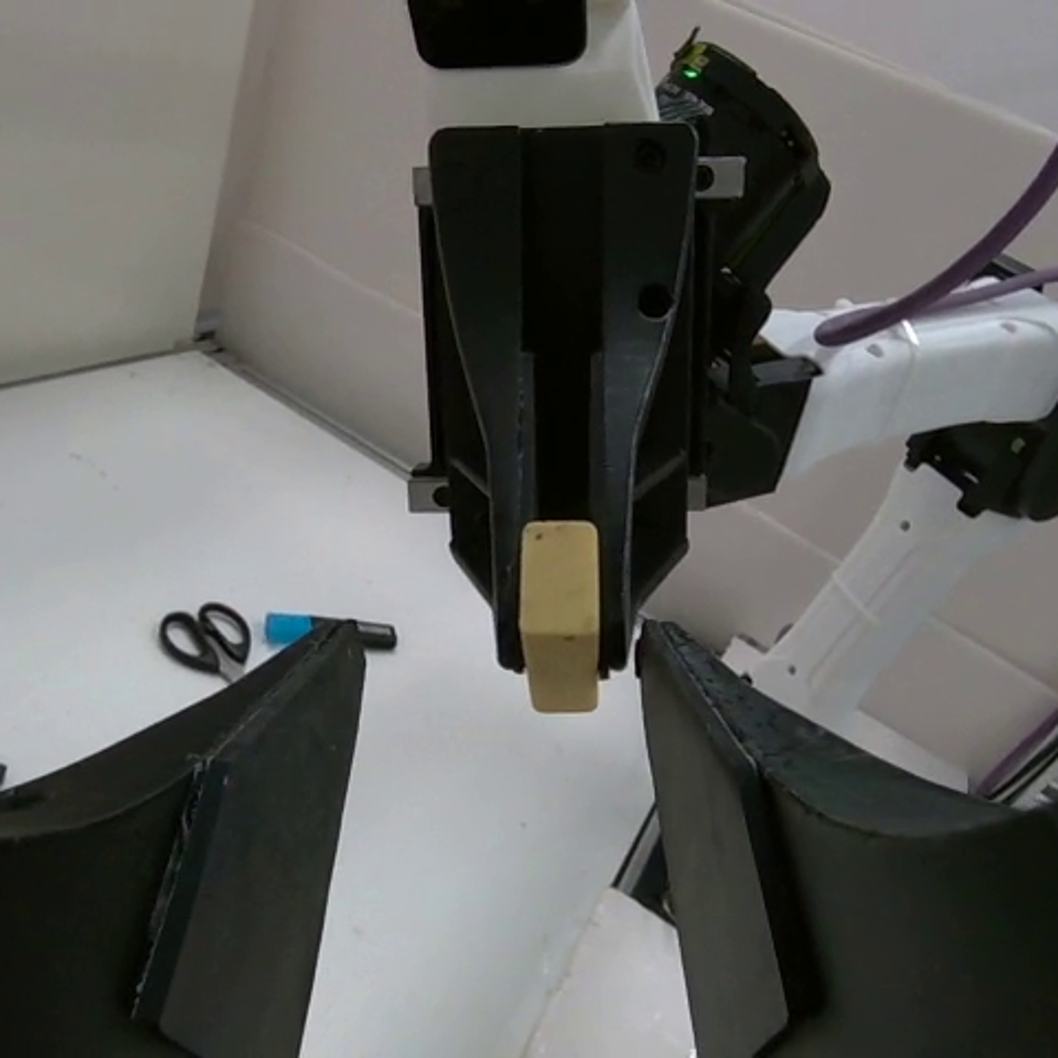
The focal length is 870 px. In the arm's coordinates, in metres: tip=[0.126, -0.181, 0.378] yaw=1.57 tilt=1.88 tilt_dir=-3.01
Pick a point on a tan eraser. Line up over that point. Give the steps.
Tan eraser: pixel (558, 618)
Spot straight below the gripper: (499, 635)
Error right in the image ≈ 0.007 m
Error up in the image ≈ -0.006 m
Image right, in the arm's axes = (cos(yaw), sin(yaw)) = (cos(1.57), sin(1.57)) = (0.001, 1.000)
Image up, in the arm's axes = (-sin(yaw), cos(yaw)) = (-1.000, 0.001)
Move = error right × image right + error up × image up = 0.007 × (0.001, 1.000) + (-0.006) × (-1.000, 0.001) = (0.006, 0.007) m
Goal = tip + move = (0.126, -0.181) + (0.006, 0.007) = (0.132, -0.174) m
Distance to move = √(0.006² + 0.007²) = 0.009 m
Lined up already (within 0.02 m)? 0.009 < 0.02, so yes
